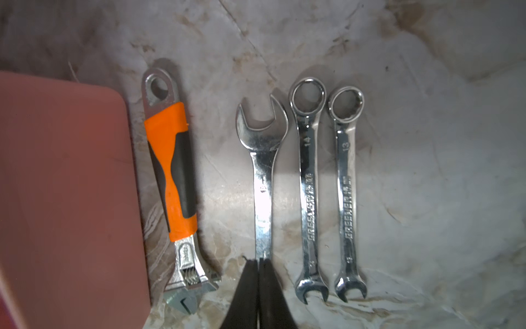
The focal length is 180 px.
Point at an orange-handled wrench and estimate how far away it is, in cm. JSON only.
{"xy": [192, 279], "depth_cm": 16.5}
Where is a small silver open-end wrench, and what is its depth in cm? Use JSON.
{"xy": [262, 141], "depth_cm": 13.1}
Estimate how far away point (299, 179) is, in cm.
13.7
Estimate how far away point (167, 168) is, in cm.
13.2
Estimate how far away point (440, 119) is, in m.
0.115
